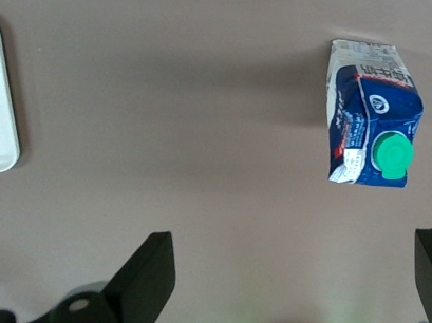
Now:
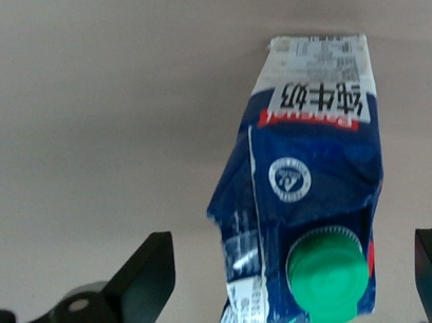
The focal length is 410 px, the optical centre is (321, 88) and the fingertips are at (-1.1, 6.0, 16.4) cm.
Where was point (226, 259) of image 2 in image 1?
[347, 136]
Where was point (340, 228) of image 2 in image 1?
[400, 133]
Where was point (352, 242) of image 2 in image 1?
[405, 139]
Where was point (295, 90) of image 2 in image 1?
[367, 67]
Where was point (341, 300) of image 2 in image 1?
[398, 166]
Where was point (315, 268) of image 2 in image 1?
[388, 147]
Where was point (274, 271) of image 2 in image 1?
[369, 146]
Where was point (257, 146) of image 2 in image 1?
[363, 85]
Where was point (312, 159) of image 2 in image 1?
[388, 97]
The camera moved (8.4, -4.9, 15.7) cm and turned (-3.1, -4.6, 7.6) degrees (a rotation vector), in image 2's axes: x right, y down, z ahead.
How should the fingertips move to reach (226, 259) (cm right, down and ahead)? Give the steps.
Match in image 1: (347, 136)
Lens distortion: small
With the camera's turn undone = (347, 136) rotated by (3.1, 4.6, -7.6) degrees = (385, 108)
Parallax in x = 385 - 226 = 159 px
Pixels from centre = 385 - 321 = 64 px
Depth = (focal length * move right - pixels from centre * move ahead) / parallax = (410 * 8.4 - 64 * 15.7) / 159 = (3444 - 1004.8) / 159 = 2439.2 / 159 = 15.3 cm
Right of the camera = (x - centre x) * depth / focal length = (226 - 321) * 15.3 / 410 = -3.5 cm
Down from the camera = (y - centre y) * depth / focal length = (259 - 88) * 15.3 / 410 = 6.4 cm
From the fingertips = (right, down, depth) - fingertips = (-3.5, 6.4, 15.3) - (-1.1, 6.0, 16.4) = (-2.4, 0.4, -1.1) cm
Between the fingers? maybe
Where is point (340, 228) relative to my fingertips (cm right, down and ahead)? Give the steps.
Match in image 1: (400, 133)
Lens distortion: small
With the camera's turn undone = (400, 133) rotated by (3.1, 4.6, -7.6) degrees = (438, 98)
Parallax in y = 98 - 228 = -130 px
Pixels from centre = 98 - 88 = 10 px
Depth = (focal length * move down - pixels from centre * move ahead) / parallax = (410 * (-4.9) - 10 * 15.7) / (-130) = (-2009 - 157) / (-130) = -2166 / (-130) = 16.7 cm
Right of the camera = (x - centre x) * depth / focal length = (340 - 321) * 16.7 / 410 = 0.8 cm
Down from the camera = (y - centre y) * depth / focal length = (228 - 88) * 16.7 / 410 = 5.7 cm
From the fingertips = (right, down, depth) - fingertips = (0.8, 5.7, 16.7) - (-1.1, 6.0, 16.4) = (1.9, -0.3, 0.3) cm
Between the fingers? yes
